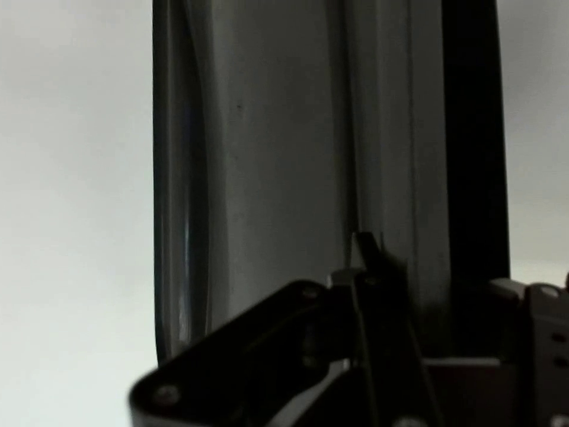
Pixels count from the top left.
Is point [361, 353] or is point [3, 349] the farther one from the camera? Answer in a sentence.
Point [3, 349] sits farther back.
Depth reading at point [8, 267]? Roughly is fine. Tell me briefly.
About 54 cm.
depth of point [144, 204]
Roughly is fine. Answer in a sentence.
That's 55 cm.
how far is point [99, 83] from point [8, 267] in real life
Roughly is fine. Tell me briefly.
Looks like 25 cm.
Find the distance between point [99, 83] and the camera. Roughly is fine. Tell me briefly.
About 56 cm.
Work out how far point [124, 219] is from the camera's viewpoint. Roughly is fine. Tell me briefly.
Roughly 56 cm.
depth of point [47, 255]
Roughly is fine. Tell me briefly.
About 55 cm.
